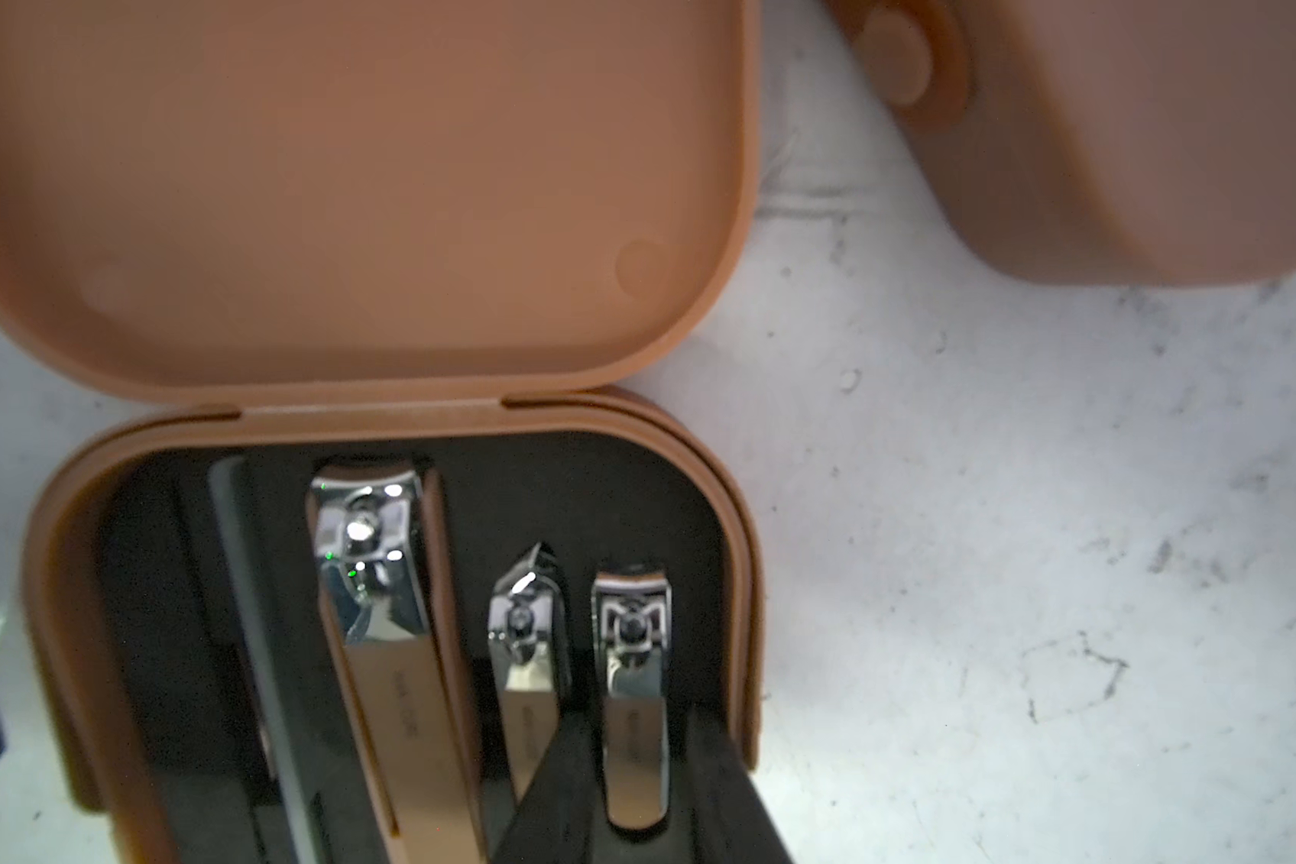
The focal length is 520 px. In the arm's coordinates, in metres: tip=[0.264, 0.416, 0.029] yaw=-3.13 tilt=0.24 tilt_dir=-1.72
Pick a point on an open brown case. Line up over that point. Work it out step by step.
Open brown case: at (53, 593)
Spot straight below the gripper: (638, 742)
Offset right in the image: about -0.087 m
Offset up in the image: about 0.034 m
Image right, in the arm's axes = (cos(yaw), sin(yaw)) = (cos(-3.13), sin(-3.13)) = (-1.000, -0.012)
Image up, in the arm's axes = (-sin(yaw), cos(yaw)) = (0.012, -1.000)
Move = offset right * image right + offset up * image up = -0.087 * (-1.000, -0.012) + 0.034 * (0.012, -1.000) = (0.087, -0.033) m
New position = tip + move = (0.264, 0.416) + (0.087, -0.033) = (0.351, 0.383) m
Distance to move = sqrt(0.087^2 + (-0.033)^2) = 0.093 m
Already lined up (within 0.02 m)? 0.093 >= 0.02, so no
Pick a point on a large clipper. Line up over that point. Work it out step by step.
Large clipper: at (393, 674)
Spot straight below the gripper: (638, 742)
Offset right in the image: about -0.039 m
Offset up in the image: about 0.020 m
Image right, in the arm's axes = (cos(yaw), sin(yaw)) = (cos(-3.13), sin(-3.13)) = (-1.000, -0.012)
Image up, in the arm's axes = (-sin(yaw), cos(yaw)) = (0.012, -1.000)
Move = offset right * image right + offset up * image up = -0.039 * (-1.000, -0.012) + 0.020 * (0.012, -1.000) = (0.039, -0.020) m
New position = tip + move = (0.264, 0.416) + (0.039, -0.020) = (0.303, 0.396) m
Distance to move = sqrt(0.039^2 + (-0.020)^2) = 0.044 m
Already lined up (within 0.02 m)? 0.044 >= 0.02, so no
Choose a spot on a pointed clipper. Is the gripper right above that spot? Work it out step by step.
Pointed clipper: at (527, 635)
Spot straight below the gripper: (638, 742)
Offset right in the image: about -0.019 m
Offset up in the image: about 0.024 m
Image right, in the arm's axes = (cos(yaw), sin(yaw)) = (cos(-3.13), sin(-3.13)) = (-1.000, -0.012)
Image up, in the arm's axes = (-sin(yaw), cos(yaw)) = (0.012, -1.000)
Move = offset right * image right + offset up * image up = -0.019 * (-1.000, -0.012) + 0.024 * (0.012, -1.000) = (0.019, -0.024) m
New position = tip + move = (0.264, 0.416) + (0.019, -0.024) = (0.283, 0.392) m
Distance to move = sqrt(0.019^2 + (-0.024)^2) = 0.031 m
Lined up (within 0.02 m)? 0.031 >= 0.02, so no
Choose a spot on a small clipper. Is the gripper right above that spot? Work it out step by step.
Small clipper: at (630, 635)
Spot straight below the gripper: (638, 742)
Offset right in the image: about -0.002 m
Offset up in the image: about 0.024 m
Image right, in the arm's axes = (cos(yaw), sin(yaw)) = (cos(-3.13), sin(-3.13)) = (-1.000, -0.012)
Image up, in the arm's axes = (-sin(yaw), cos(yaw)) = (0.012, -1.000)
Move = offset right * image right + offset up * image up = -0.002 * (-1.000, -0.012) + 0.024 * (0.012, -1.000) = (0.002, -0.024) m
New position = tip + move = (0.264, 0.416) + (0.002, -0.024) = (0.266, 0.392) m
Distance to move = sqrt(0.002^2 + (-0.024)^2) = 0.024 m
Lined up (within 0.02 m)? 0.024 >= 0.02, so no
